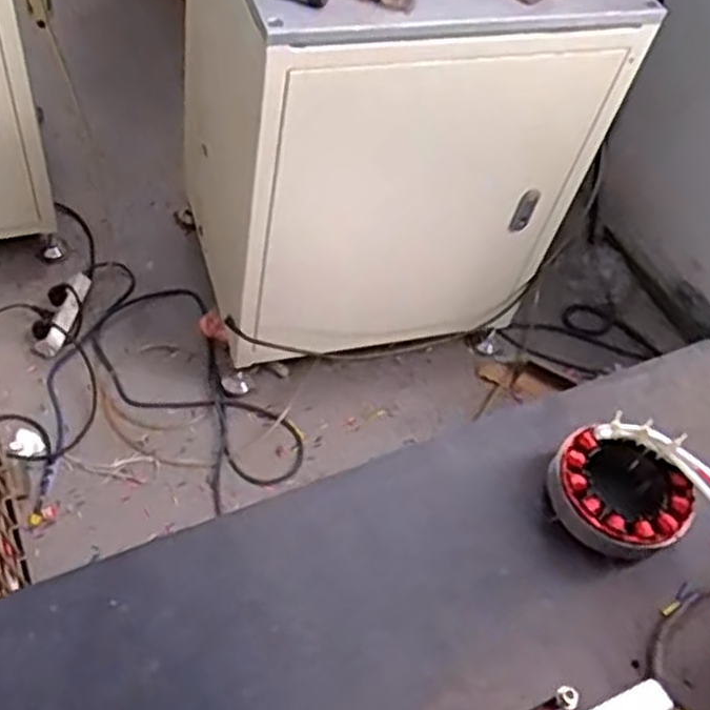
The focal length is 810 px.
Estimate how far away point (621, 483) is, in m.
0.516
